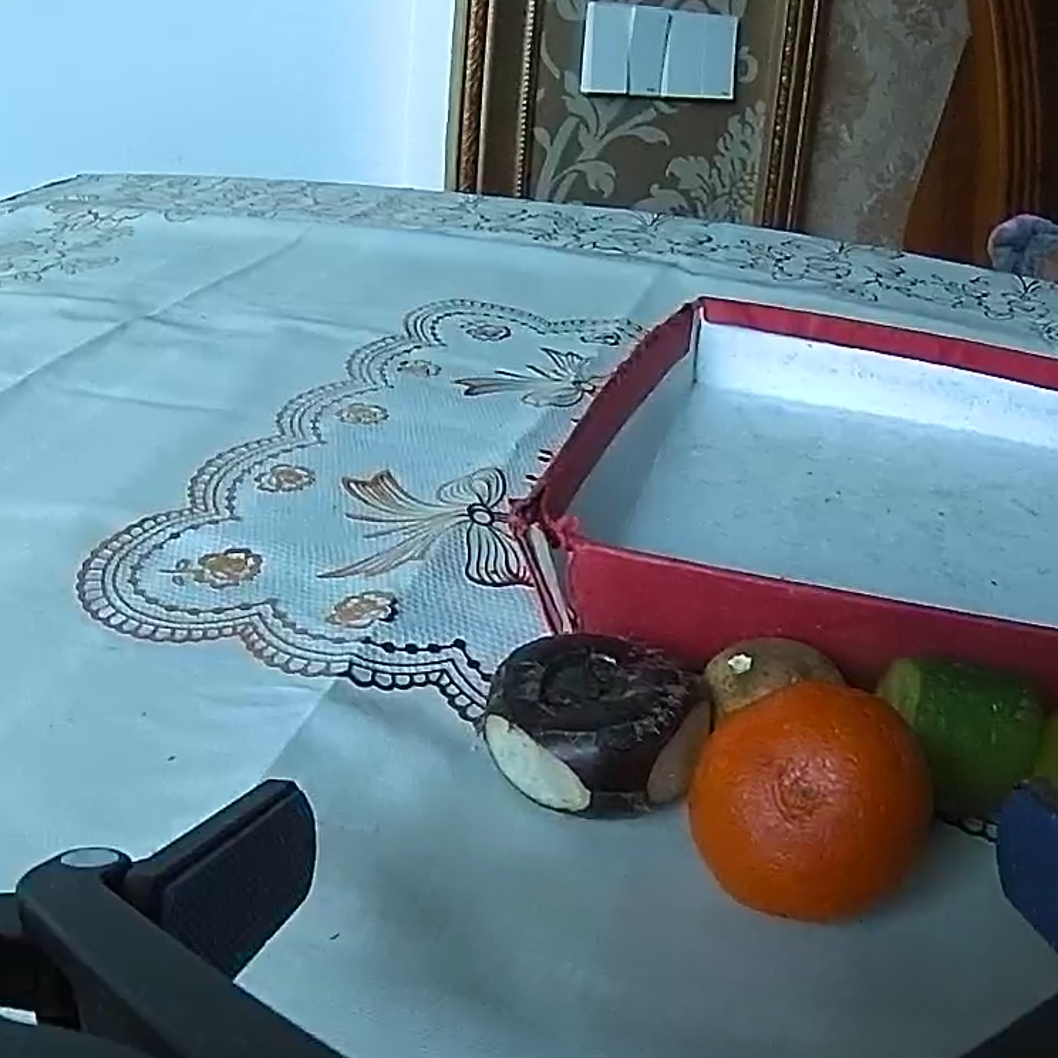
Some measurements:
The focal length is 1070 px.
Not the length, the width: how wide is the orange near <808, 797>? Answer: It measures about 0.043 m.
